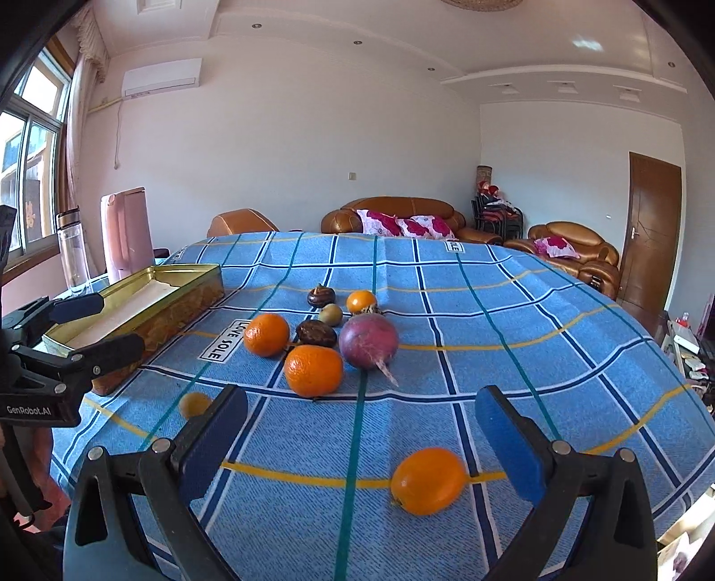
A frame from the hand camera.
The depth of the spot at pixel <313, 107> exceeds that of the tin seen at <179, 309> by 2010 mm.
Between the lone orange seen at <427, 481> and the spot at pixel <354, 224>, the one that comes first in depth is the lone orange seen at <427, 481>.
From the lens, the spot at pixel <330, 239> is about 521 mm away.
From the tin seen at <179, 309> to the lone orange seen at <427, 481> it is 337 mm.
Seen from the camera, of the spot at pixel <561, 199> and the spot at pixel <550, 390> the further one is the spot at pixel <561, 199>.
